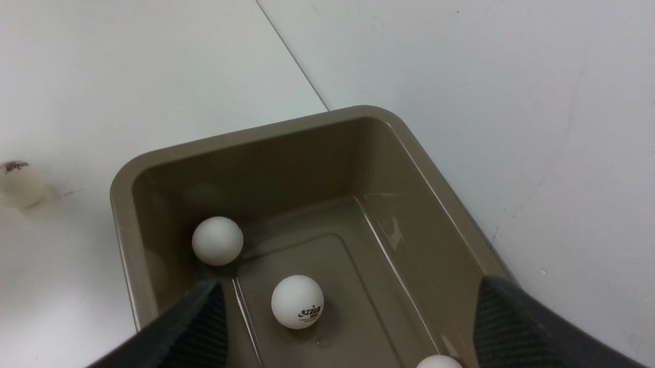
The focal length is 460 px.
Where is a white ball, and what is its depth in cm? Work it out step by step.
Pixel: (297, 299)
Edge pixels: (297, 275), (297, 328)
Size in the image = 328 - 275 = 53 px
Actual size ≈ 3.8 cm
Depth = focal length * actual size / size in the image = 460 * 3.8 / 53 = 33.0 cm
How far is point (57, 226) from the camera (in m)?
0.393
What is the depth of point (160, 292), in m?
0.287
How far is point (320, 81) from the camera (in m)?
0.510
